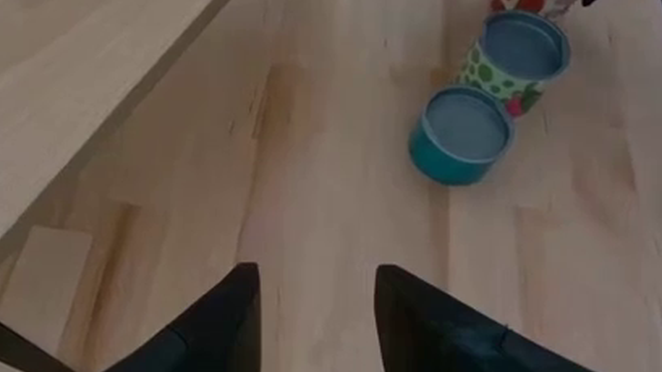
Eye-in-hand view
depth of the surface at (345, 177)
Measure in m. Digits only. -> 0.366
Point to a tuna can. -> (463, 133)
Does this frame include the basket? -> no
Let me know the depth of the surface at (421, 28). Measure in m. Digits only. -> 0.447
